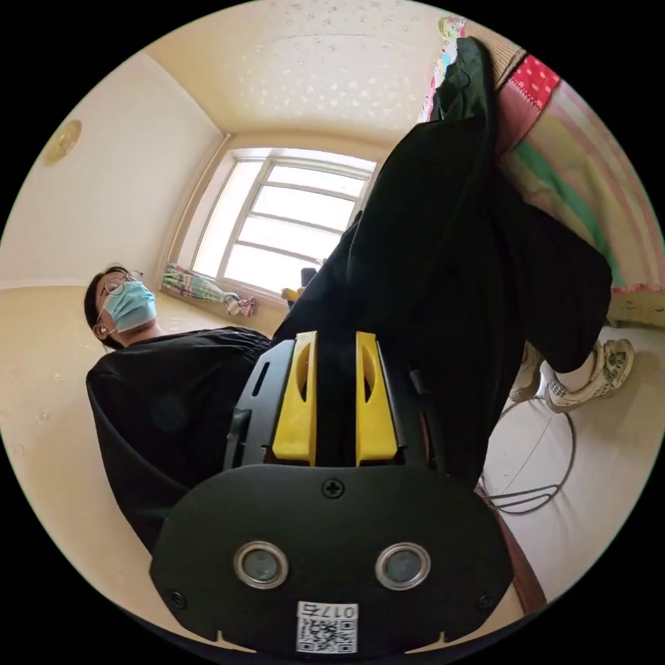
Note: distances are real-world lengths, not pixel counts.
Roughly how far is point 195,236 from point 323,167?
1.98m

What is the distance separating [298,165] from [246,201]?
84.8cm

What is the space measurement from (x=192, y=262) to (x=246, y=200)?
3.836ft

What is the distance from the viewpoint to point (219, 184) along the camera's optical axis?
6.580 ft

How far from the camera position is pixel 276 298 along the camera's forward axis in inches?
81.51

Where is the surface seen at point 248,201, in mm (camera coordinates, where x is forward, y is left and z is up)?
(2048, 1102, 1825)

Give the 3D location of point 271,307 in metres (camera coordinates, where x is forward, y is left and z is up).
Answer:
(2.005, 0.641, 0.343)

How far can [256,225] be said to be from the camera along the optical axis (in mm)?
2098

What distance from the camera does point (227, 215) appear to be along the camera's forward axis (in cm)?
213.0

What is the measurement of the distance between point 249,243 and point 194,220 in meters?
0.97

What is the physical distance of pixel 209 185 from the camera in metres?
1.86

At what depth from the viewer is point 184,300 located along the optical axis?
204.5cm

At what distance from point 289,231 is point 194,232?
1447 millimetres

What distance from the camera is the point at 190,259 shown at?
7.281 feet

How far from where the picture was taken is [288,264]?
6.896 feet

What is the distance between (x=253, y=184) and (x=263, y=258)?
114.1cm

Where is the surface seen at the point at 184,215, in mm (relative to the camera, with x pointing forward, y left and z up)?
(1874, 2021, 1703)

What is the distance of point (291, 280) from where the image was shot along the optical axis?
2.11 meters
